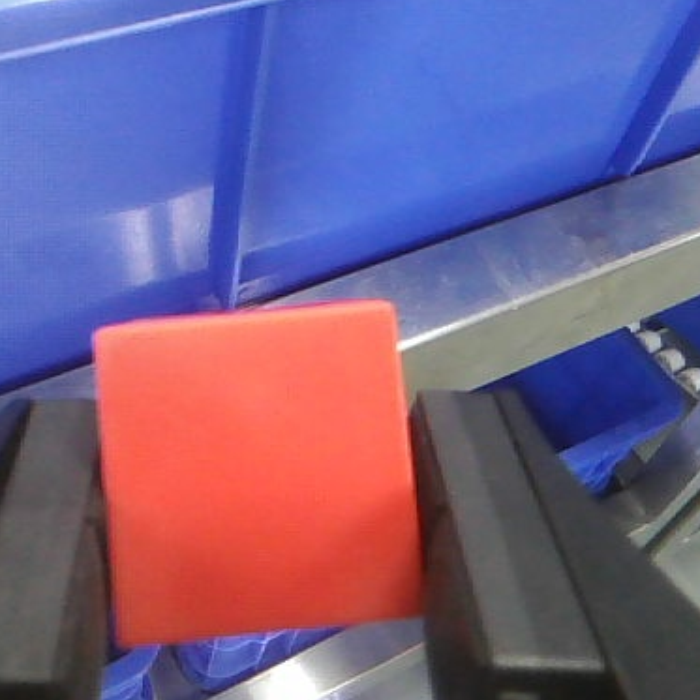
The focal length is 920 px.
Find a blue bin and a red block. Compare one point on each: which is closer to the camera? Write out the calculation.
Blue bin: pixel (42, 77), depth ≈ 22.8 cm
Red block: pixel (258, 475), depth ≈ 10.3 cm
Compare the depths: 10.3 < 22.8
Answer: red block
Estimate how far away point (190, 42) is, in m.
0.241
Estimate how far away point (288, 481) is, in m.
0.103
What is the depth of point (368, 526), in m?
0.104
